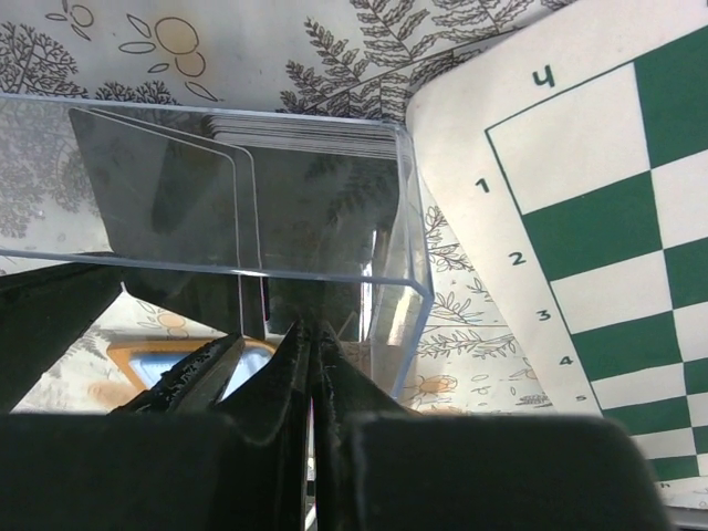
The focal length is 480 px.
camera proximity pixel (x=537, y=301) vs pixel (x=477, y=132)	Pixel (x=477, y=132)
further back: pixel (x=54, y=194) or pixel (x=197, y=332)	Pixel (x=197, y=332)
estimated depth of pixel (x=123, y=374)	25.3 centimetres
distance pixel (x=54, y=194) to pixel (x=197, y=332)	8.8 centimetres
pixel (x=283, y=141) depth from viewpoint	13.2 centimetres
